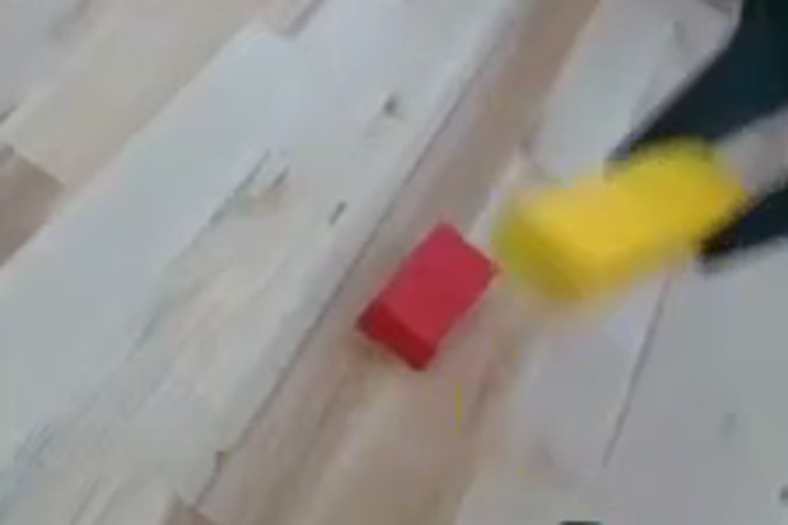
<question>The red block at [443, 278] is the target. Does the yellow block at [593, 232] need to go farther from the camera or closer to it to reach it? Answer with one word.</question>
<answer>farther</answer>
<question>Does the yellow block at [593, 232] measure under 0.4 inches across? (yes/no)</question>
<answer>no</answer>
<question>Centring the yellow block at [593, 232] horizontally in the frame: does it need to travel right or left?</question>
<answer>left</answer>
